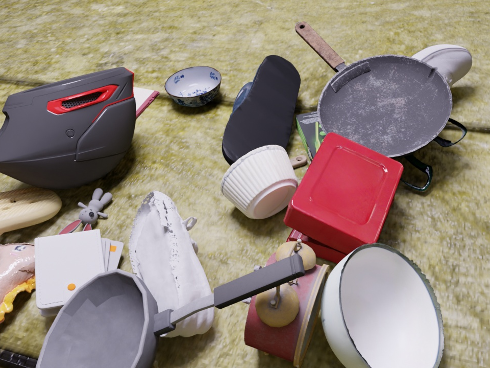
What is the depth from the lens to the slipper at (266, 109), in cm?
83.8
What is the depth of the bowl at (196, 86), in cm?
94.5
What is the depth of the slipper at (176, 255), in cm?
63.7
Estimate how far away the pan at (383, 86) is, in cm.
78.3
